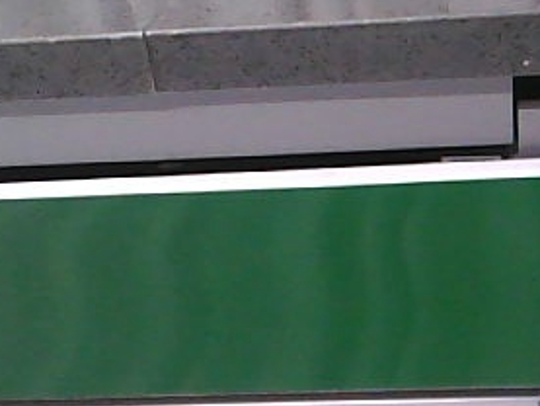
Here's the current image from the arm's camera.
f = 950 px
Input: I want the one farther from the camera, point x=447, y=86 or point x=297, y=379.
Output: point x=447, y=86
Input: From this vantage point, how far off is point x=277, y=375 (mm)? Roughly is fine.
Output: about 306 millimeters
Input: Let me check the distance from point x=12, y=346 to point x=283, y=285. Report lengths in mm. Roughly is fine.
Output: about 96 millimeters
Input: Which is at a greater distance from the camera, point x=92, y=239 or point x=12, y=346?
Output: point x=92, y=239
